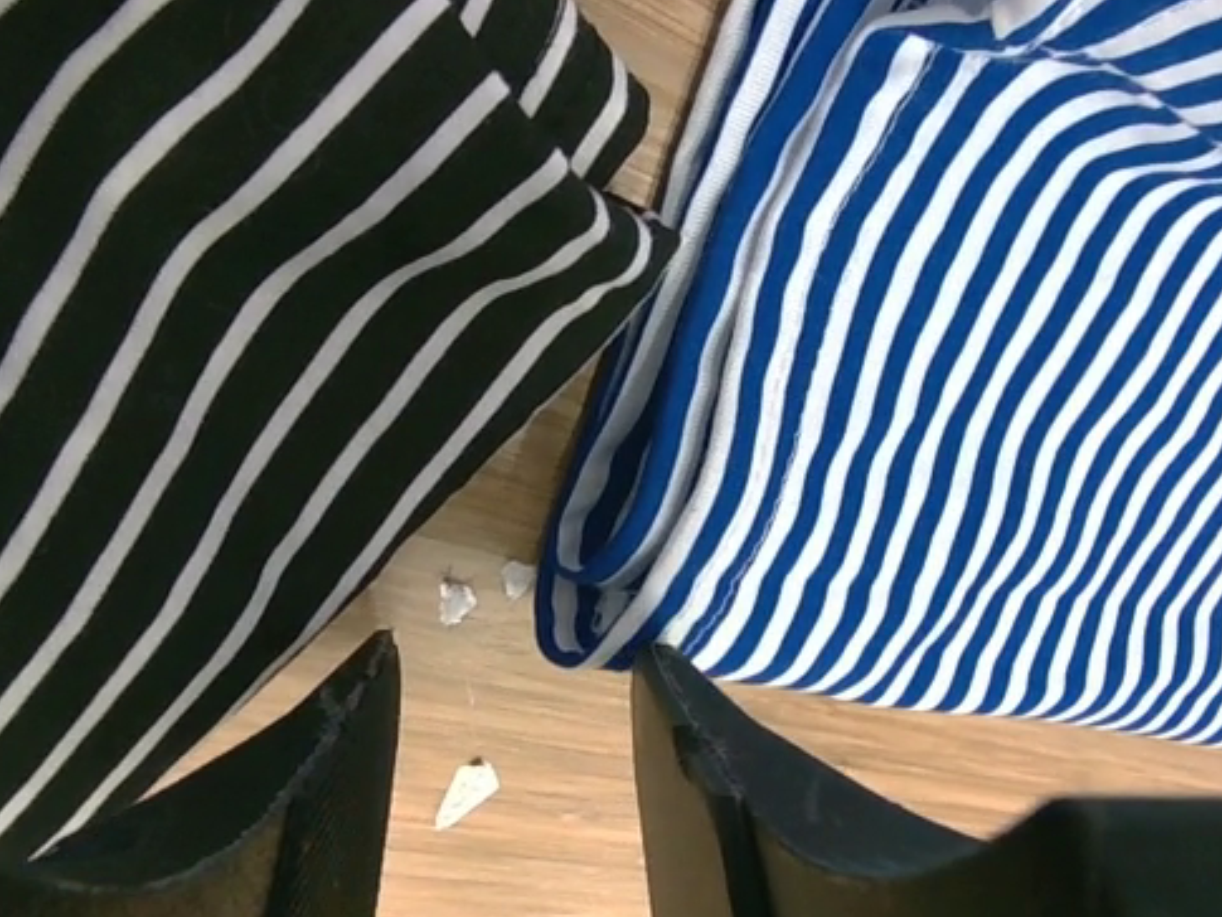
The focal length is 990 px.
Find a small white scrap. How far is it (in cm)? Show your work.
Position in the image: (477, 784)
Edges: (435, 812), (493, 767)
Apparent size = √((493 − 435)² + (812 − 767)²) = 73 px
Physical size ≈ 1.3 cm
Distance from the camera = focal length × physical size / apparent size = 990 × 1.3 / 73 = 17.6 cm
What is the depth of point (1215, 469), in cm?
18.8
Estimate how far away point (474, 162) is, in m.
0.10
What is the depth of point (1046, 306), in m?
0.16
